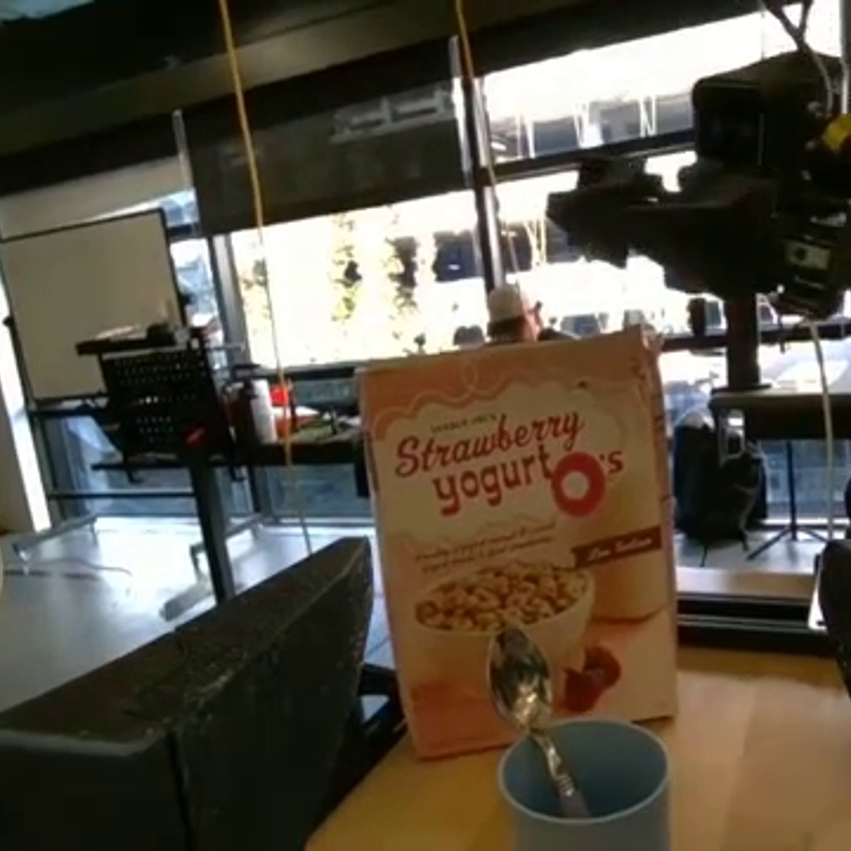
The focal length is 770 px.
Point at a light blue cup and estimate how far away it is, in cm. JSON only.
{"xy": [613, 752], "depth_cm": 37.2}
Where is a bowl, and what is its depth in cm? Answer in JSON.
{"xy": [450, 648], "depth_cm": 52.5}
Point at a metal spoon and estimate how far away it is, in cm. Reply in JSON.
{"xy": [518, 663], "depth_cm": 37.1}
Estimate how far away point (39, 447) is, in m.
4.327
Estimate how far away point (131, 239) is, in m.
3.609
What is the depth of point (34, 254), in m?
3.834
